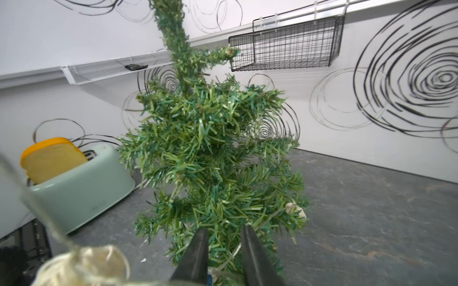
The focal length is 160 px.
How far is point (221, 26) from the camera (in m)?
0.66
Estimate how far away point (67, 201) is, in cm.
42.2
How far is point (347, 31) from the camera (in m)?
0.44
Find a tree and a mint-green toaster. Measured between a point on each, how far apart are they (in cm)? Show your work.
Tree: at (213, 199), depth ≈ 14.2 cm
Mint-green toaster: at (78, 194), depth ≈ 43.6 cm
Difference in the image plane ≈ 39.7 cm
Depth difference = 43.6 - 14.2 = 29.4 cm
Distance = sqrt(difference in the image plane^2 + depth difference^2) = sqrt(39.7^2 + 29.4^2) = 49.4 cm
